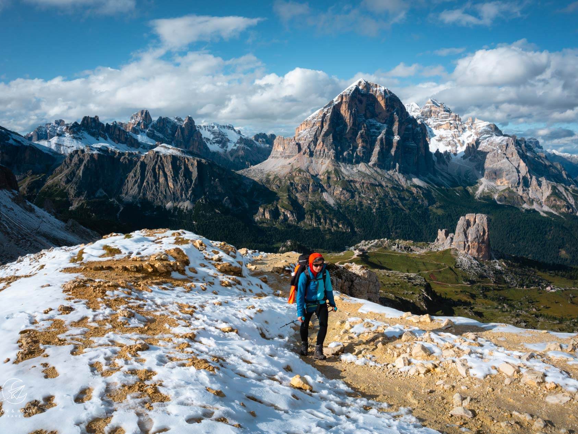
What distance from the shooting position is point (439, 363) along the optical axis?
13.4m

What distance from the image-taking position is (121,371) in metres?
9.75

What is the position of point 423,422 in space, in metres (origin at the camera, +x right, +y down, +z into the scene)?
(4.03, 6.16, 9.80)

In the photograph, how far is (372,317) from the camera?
69.9 feet

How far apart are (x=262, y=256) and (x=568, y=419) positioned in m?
38.7

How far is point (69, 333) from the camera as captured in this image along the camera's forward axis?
12374 millimetres

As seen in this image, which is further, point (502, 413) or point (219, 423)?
point (502, 413)

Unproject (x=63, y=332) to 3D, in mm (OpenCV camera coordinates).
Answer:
(-8155, 4193, 12441)

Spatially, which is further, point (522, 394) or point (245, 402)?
point (522, 394)

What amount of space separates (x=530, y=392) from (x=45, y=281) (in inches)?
919

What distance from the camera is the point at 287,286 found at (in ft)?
103

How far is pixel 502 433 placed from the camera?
9.16 meters

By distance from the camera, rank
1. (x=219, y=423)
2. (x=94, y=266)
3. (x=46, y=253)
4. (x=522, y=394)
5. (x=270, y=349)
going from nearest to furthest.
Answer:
(x=219, y=423) < (x=522, y=394) < (x=270, y=349) < (x=94, y=266) < (x=46, y=253)

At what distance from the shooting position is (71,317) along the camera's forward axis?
1400 centimetres

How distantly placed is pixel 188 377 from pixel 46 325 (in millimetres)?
6675

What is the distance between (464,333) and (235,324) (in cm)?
1244

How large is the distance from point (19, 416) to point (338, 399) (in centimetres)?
845

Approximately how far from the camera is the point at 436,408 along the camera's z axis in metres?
10.6

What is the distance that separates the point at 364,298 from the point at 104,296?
30.2 meters

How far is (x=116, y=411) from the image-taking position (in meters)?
7.98

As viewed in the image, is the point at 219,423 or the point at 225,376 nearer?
the point at 219,423

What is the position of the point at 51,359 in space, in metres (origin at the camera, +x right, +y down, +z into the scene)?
(-6.88, 4.16, 10.01)

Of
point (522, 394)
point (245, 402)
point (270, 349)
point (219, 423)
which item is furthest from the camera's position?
point (270, 349)
